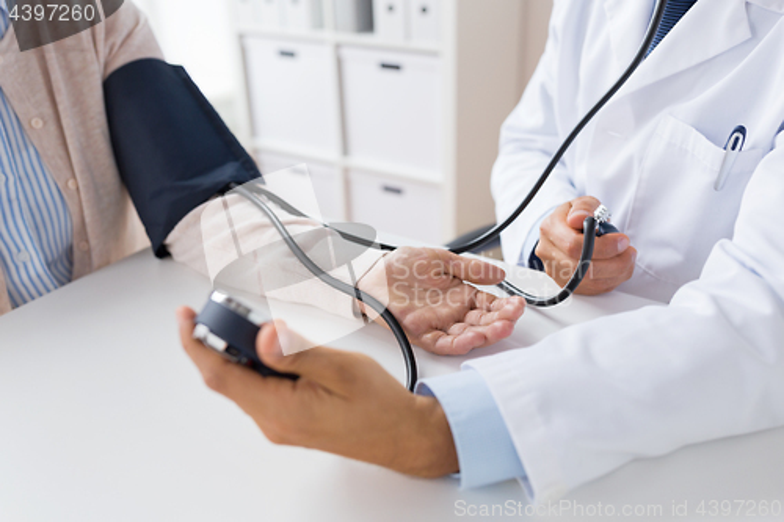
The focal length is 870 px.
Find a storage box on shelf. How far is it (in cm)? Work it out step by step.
Position in the image: (397, 206)
Edge pixels: (348, 185), (439, 221)
Apparent size = sqrt((439 - 348)^2 + (221 - 185)^2) = 98 px
Physical size: about 32.0 cm
Depth = focal length * physical size / apparent size = 870 * 32.0 / 98 = 284.1 cm
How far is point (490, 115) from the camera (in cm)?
264.7
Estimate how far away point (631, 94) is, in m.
1.504
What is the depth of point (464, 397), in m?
1.156
